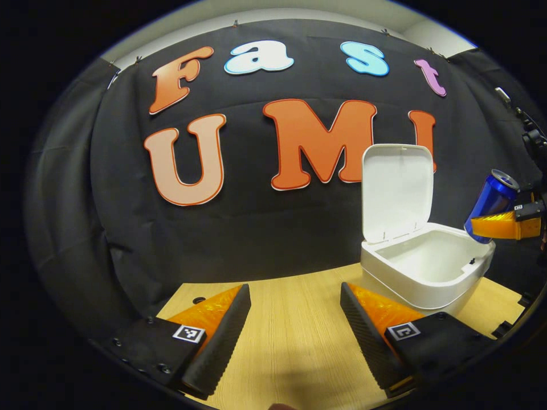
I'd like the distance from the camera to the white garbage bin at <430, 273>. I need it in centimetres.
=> I'd estimate 28.4 centimetres.
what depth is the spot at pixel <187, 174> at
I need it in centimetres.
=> That's 55.0 centimetres.
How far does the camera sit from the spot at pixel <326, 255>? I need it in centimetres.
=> 63.4 centimetres, roughly.
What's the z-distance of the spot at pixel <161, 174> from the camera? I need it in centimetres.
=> Roughly 54.7 centimetres from the viewpoint.
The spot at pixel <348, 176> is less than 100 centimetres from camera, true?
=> yes
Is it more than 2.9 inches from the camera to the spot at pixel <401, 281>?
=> yes
